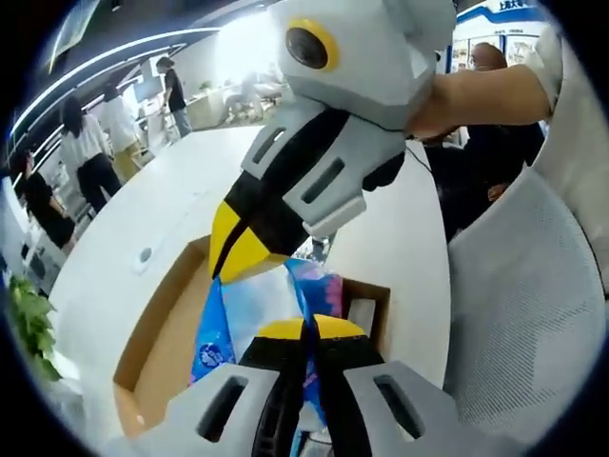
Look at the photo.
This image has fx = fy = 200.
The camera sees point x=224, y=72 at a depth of 125.8 inches.
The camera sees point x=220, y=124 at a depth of 133.6 inches.
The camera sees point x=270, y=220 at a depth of 3.9 inches.
